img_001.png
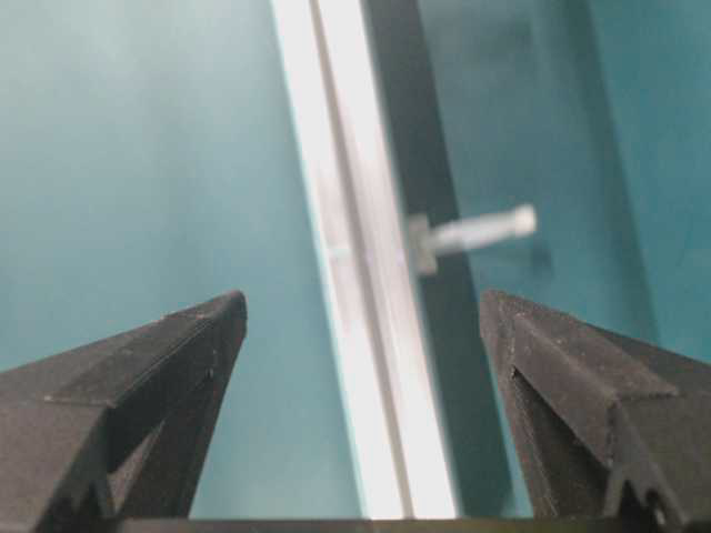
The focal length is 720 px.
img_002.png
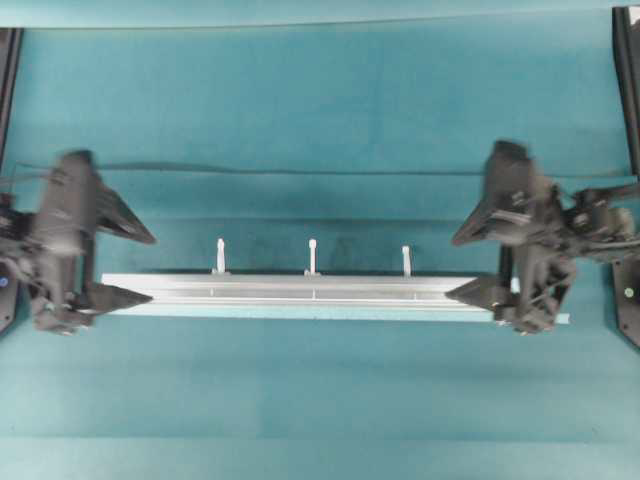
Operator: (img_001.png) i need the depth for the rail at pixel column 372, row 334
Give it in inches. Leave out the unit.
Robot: 10
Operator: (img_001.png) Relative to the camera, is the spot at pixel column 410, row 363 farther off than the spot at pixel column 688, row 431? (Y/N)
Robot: Y.
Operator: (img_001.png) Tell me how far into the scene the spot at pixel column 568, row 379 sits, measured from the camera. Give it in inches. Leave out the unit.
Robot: 4
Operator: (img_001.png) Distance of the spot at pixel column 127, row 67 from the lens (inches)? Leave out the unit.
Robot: 13
